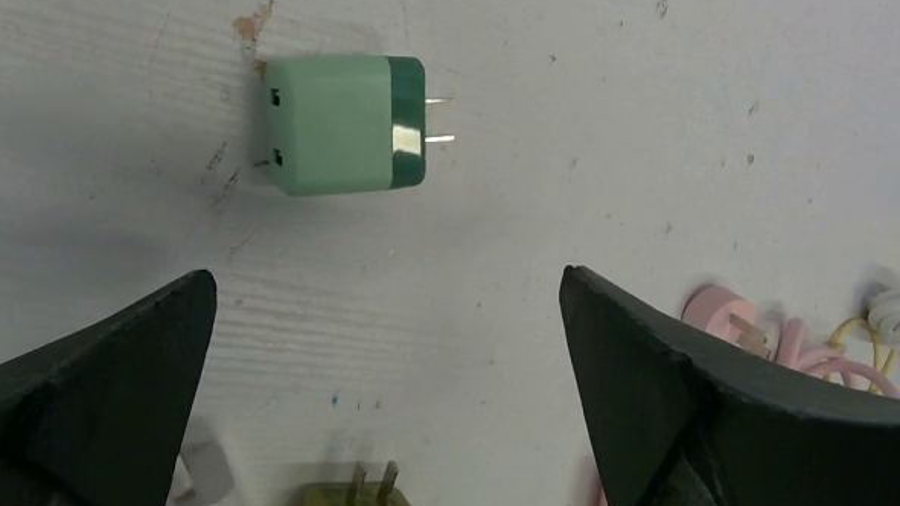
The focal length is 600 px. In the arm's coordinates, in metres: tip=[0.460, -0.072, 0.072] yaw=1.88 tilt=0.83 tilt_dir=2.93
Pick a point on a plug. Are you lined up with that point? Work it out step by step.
Plug: pixel (346, 115)
Going straight down, the gripper lands at: (312, 226)
Offset right in the image: about 0.002 m
Offset up in the image: about 0.038 m
Image right, in the arm's axes = (cos(yaw), sin(yaw)) = (cos(1.88), sin(1.88)) = (-0.304, 0.953)
Image up, in the arm's axes = (-sin(yaw), cos(yaw)) = (-0.953, -0.304)
Move = offset right * image right + offset up * image up = 0.002 * (-0.304, 0.953) + 0.038 * (-0.953, -0.304) = (-0.037, -0.010) m
Goal = tip + move = (0.460, -0.072) + (-0.037, -0.010) = (0.423, -0.082) m
Distance to move = sqrt((-0.037)^2 + (-0.010)^2) = 0.038 m
Lined up (within 0.02 m)? 0.038 >= 0.02, so no
